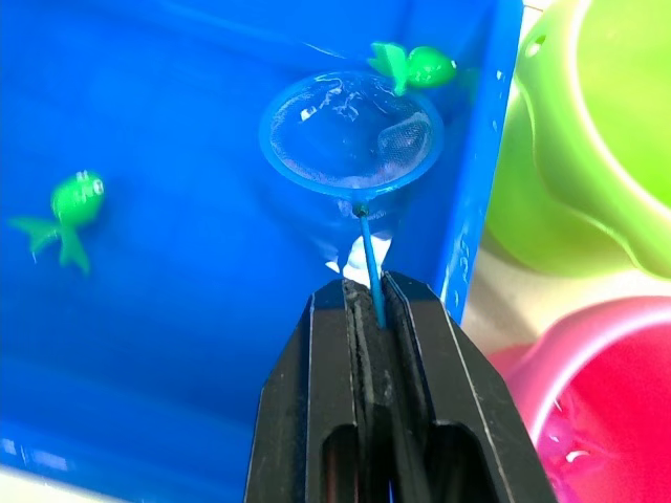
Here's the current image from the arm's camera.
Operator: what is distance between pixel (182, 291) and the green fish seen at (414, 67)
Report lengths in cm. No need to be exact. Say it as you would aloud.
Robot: Fourteen centimetres.
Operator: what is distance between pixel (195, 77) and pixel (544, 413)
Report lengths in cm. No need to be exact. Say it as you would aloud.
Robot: Twenty centimetres.
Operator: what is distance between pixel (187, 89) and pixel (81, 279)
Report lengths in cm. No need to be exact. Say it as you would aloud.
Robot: Ten centimetres.
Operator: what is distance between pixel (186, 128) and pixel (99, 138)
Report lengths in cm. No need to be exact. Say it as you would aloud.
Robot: Four centimetres.
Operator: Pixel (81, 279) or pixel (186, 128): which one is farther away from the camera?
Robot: Pixel (186, 128).
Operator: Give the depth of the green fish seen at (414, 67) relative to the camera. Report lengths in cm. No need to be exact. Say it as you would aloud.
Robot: Eighteen centimetres.
